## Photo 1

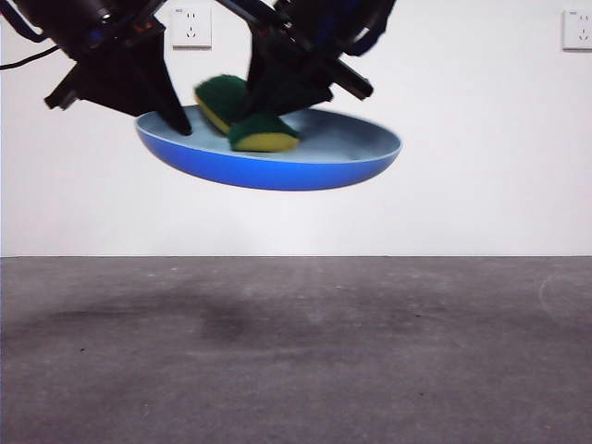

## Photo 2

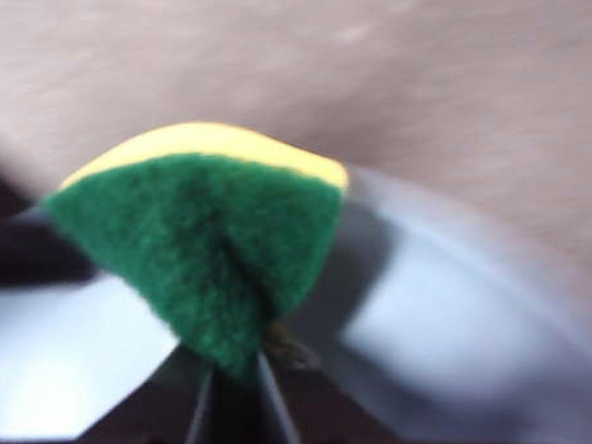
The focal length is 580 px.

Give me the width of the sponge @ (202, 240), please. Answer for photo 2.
2.0 in
